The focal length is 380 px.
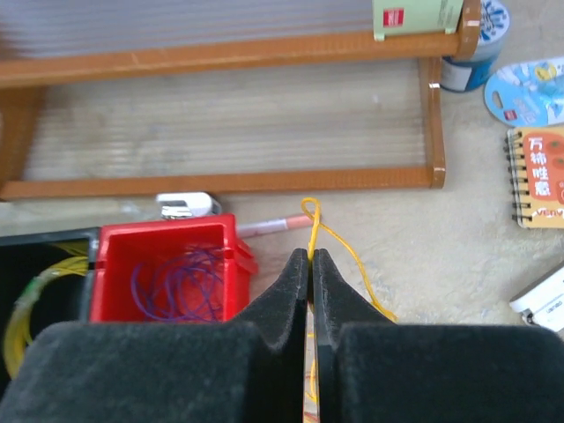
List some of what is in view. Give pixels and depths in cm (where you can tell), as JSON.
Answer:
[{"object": "yellow strand", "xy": [313, 227]}, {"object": "brown wooden rack", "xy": [217, 182], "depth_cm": 39.9}]

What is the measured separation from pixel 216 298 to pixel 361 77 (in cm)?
28.7

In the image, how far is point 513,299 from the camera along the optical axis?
0.316m

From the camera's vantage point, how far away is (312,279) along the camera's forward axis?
114mm

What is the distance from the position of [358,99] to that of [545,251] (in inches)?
9.61

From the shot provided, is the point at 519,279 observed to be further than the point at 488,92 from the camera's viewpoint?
No

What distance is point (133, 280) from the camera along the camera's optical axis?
360 mm

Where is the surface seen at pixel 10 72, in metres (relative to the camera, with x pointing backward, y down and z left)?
(-0.316, -0.108, 0.211)

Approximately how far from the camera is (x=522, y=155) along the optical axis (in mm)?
354

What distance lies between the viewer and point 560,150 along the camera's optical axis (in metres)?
0.347

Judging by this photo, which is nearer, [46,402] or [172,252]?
[46,402]

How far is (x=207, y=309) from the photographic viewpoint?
37.7 cm

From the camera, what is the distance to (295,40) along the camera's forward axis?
0.270 meters

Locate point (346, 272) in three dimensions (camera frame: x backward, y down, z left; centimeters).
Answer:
(-36.5, 5.9, -6.3)

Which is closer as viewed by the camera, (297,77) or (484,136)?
(484,136)

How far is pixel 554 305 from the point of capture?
29.1 centimetres

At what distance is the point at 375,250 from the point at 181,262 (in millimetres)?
194

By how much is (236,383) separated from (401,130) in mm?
403
